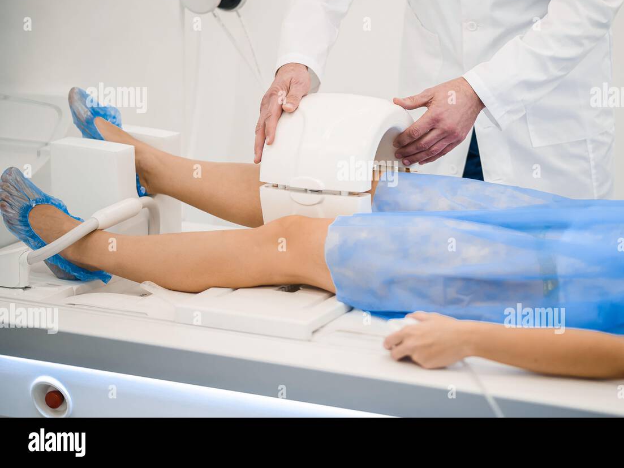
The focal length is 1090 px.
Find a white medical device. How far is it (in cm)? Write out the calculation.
Location: (330, 155)
Endpoints: (262, 207), (396, 105)
Span in pixels = √((396 − 262)² + (207 − 105)²) = 168 px
Actual span ≈ 30.0 cm
Depth = focal length × actual span ÷ span in pixels = 1090 × 30.0 ÷ 168 = 194.6 cm
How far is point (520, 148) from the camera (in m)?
2.250
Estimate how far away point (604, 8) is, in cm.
206.0
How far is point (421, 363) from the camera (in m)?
1.687
